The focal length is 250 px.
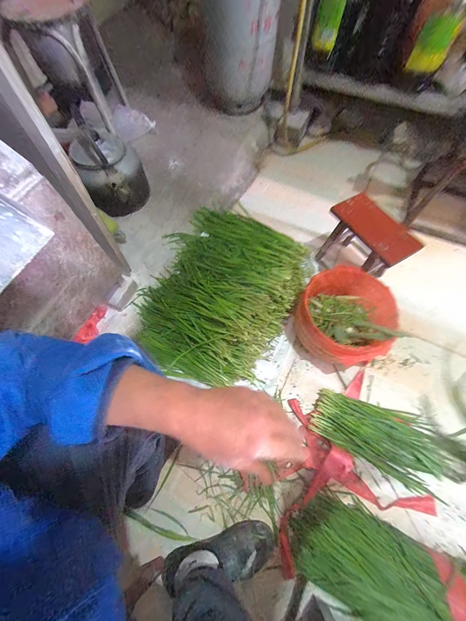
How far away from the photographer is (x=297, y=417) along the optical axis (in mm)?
782

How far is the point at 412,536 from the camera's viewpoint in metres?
0.640

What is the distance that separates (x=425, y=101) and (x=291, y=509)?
62.81 inches

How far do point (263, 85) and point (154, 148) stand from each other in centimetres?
64.7

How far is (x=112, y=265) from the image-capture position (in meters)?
0.786

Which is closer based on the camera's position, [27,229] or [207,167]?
[27,229]

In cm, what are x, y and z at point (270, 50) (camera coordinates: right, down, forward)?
(16.3, -112.4, 107.6)

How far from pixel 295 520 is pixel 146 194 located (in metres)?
1.259

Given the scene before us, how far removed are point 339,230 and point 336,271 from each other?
0.616ft

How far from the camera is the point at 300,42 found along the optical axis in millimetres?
991

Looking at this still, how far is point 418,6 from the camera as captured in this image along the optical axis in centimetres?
86.3

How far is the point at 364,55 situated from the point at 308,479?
5.206ft

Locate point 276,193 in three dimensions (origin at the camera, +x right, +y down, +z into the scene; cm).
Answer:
(21.8, -58.2, 123.6)

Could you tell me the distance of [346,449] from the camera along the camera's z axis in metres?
0.736

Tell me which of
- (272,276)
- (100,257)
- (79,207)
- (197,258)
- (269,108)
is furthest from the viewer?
(269,108)

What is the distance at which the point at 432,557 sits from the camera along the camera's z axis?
58.8 cm

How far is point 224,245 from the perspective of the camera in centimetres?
100.7

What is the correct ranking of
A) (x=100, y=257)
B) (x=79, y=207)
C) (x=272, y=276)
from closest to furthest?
(x=79, y=207) < (x=100, y=257) < (x=272, y=276)

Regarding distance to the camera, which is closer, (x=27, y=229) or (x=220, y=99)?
(x=27, y=229)

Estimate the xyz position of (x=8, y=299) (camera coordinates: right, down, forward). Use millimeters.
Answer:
(-493, -25, 548)

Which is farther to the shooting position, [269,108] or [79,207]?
[269,108]

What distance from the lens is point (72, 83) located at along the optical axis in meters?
1.015

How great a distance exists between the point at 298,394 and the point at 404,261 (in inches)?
27.80
